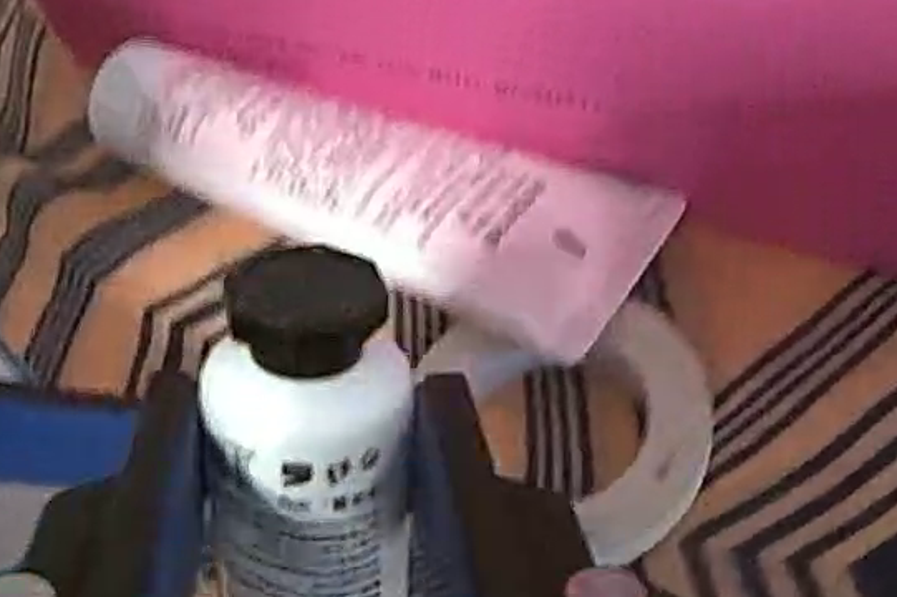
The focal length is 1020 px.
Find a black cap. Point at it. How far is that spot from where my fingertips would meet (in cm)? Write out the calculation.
Where the fingertips would meet: pixel (312, 430), depth ≈ 12.9 cm
Black cap: pixel (302, 309), depth ≈ 10.3 cm
Ahead = object depth − fingertip depth = 10.3 − 12.9 = -2.6 cm
Right of the fingertips ≈ -0.1 cm
Down from the fingertips ≈ -2.0 cm
Straight-line distance = √(ahead² + right² + down²) = √((-2.6)² + (-0.1)² + (-2.0)²) = 3.3 cm
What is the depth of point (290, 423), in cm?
10.3
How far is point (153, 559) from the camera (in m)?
0.084
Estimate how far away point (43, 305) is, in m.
0.257
